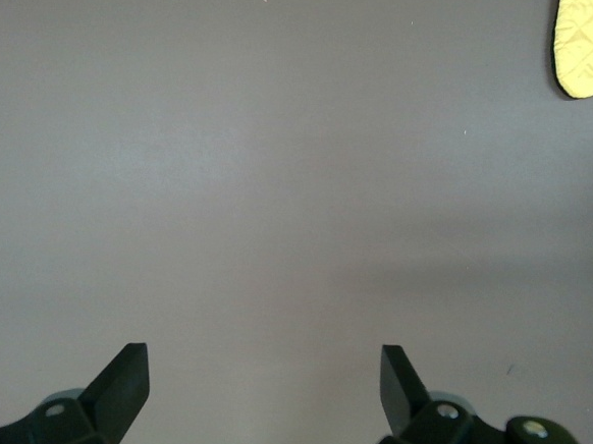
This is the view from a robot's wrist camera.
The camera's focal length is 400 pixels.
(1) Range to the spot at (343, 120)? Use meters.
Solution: roughly 0.599 meters
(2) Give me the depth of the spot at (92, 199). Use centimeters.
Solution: roughly 61.9 centimeters
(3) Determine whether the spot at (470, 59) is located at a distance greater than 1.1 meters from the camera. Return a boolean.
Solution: false
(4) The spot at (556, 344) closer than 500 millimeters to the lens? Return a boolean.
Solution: false
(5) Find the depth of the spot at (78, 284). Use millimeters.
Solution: roughly 633 millimeters
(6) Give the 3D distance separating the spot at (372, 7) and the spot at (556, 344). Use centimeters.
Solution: roughly 59.5 centimeters
